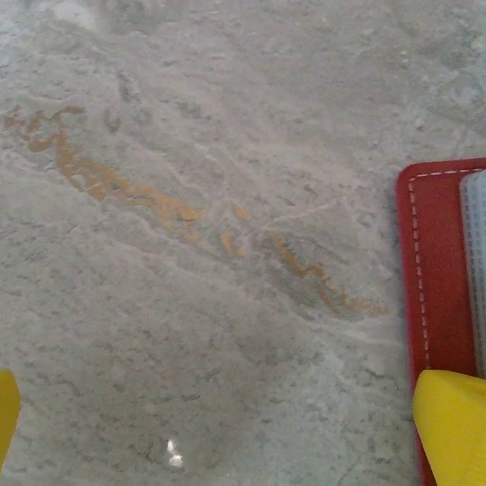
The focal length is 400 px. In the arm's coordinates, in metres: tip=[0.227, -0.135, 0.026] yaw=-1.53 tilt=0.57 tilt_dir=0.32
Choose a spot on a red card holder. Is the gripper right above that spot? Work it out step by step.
Red card holder: pixel (428, 199)
Spot straight below the gripper: (224, 378)
Error right in the picture ≈ 0.052 m
Error up in the picture ≈ 0.046 m
Picture right, in the arm's axes = (cos(yaw), sin(yaw)) = (cos(-1.53), sin(-1.53)) = (0.041, -0.999)
Picture up, in the arm's axes = (-sin(yaw), cos(yaw)) = (0.999, 0.041)
Move = error right * picture right + error up * picture up = 0.052 * (0.041, -0.999) + 0.046 * (0.999, 0.041) = (0.048, -0.050) m
New position = tip + move = (0.227, -0.135) + (0.048, -0.050) = (0.275, -0.185) m
Length of the move = sqrt(0.048^2 + (-0.050)^2) = 0.069 m
Lined up (within 0.02 m)? 0.069 >= 0.02, so no
